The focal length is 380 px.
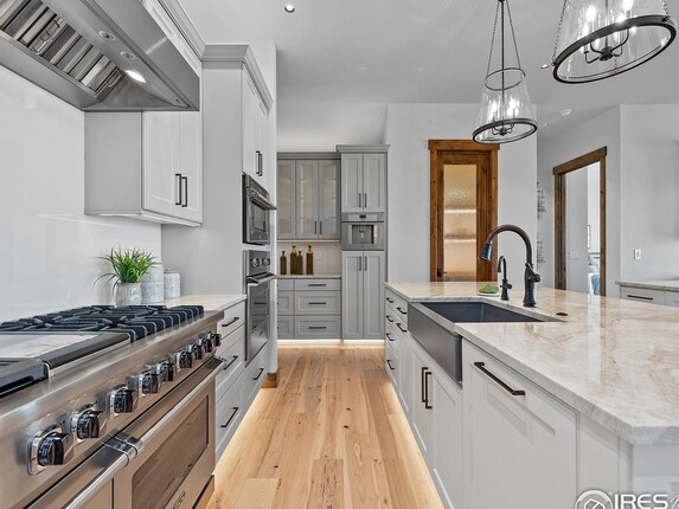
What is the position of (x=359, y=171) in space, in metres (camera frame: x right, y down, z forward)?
(0.26, -1.07, 4.88)

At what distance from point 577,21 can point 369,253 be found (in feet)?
11.7

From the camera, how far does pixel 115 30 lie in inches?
45.9

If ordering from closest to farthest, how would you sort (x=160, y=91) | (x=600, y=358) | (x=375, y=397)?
1. (x=600, y=358)
2. (x=160, y=91)
3. (x=375, y=397)

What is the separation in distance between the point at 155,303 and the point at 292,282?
10.1 feet

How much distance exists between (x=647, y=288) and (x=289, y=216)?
159 inches

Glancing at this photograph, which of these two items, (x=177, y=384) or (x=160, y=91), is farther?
(x=160, y=91)

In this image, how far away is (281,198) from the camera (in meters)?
5.33

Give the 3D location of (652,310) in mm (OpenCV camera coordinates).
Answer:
(1334, 239, 1625)

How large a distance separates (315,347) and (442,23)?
376cm

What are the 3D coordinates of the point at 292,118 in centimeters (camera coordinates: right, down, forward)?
(-63, -180, 505)

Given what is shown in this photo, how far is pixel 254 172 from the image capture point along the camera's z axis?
2.79 meters

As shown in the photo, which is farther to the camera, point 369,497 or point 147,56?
point 369,497

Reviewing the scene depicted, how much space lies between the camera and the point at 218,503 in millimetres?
1761

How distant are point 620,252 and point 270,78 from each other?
437 centimetres

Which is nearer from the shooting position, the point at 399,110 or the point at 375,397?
the point at 375,397

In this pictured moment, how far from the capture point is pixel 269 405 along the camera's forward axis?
115 inches

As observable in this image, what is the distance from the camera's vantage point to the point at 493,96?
2380 mm

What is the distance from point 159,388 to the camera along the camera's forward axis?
1116 millimetres

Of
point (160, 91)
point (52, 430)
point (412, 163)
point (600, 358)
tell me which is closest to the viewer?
point (52, 430)

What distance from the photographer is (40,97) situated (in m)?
1.54

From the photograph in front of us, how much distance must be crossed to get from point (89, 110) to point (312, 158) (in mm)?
3652

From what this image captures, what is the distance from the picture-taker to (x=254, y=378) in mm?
2598
